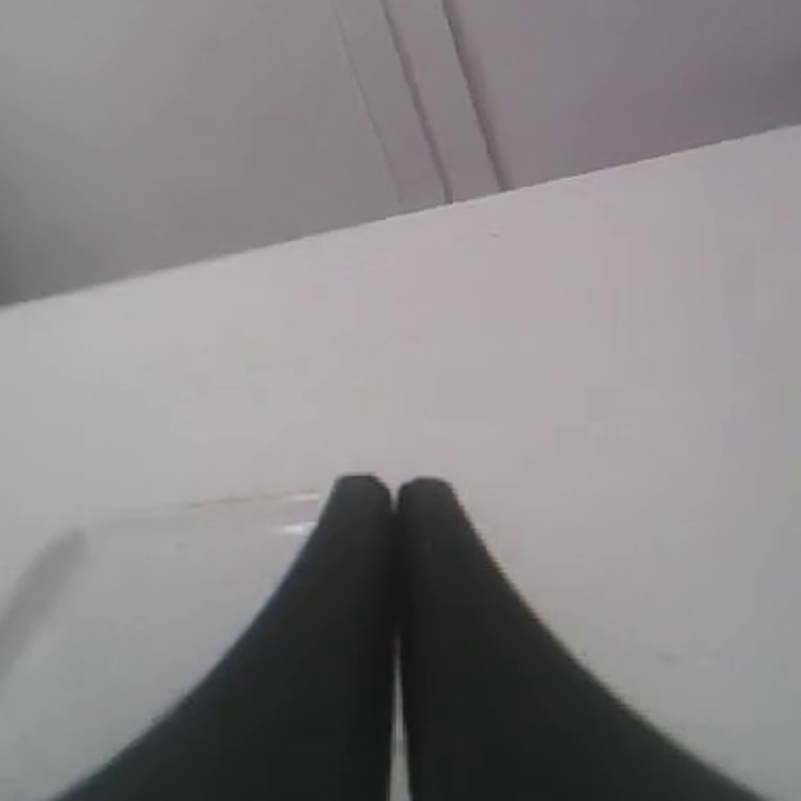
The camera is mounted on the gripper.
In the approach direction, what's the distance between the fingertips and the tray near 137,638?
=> about 0.262 meters
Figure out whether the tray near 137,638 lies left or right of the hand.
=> left
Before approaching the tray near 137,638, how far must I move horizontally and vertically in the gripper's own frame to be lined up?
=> left: 0.104 meters, down: 0.226 meters
